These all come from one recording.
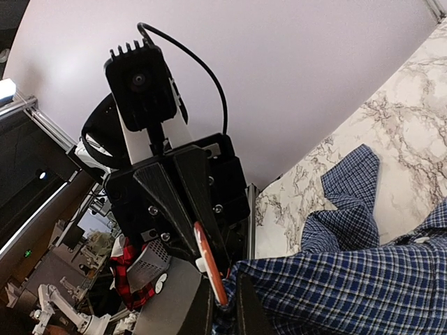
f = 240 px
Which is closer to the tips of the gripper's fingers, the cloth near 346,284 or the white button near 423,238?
cloth
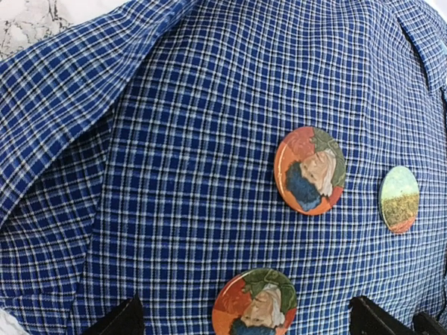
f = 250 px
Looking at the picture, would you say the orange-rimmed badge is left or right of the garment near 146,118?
right
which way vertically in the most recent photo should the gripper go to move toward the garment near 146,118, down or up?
up
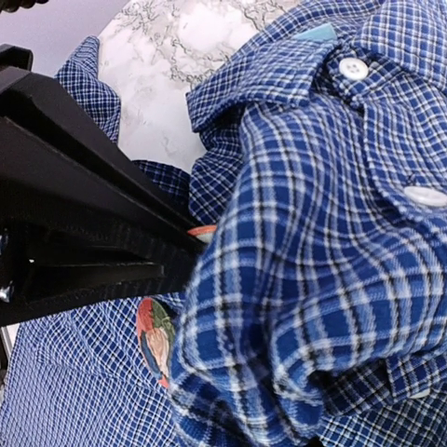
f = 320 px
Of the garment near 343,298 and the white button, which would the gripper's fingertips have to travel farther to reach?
white button
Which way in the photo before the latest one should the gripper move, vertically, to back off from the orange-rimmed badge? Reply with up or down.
down
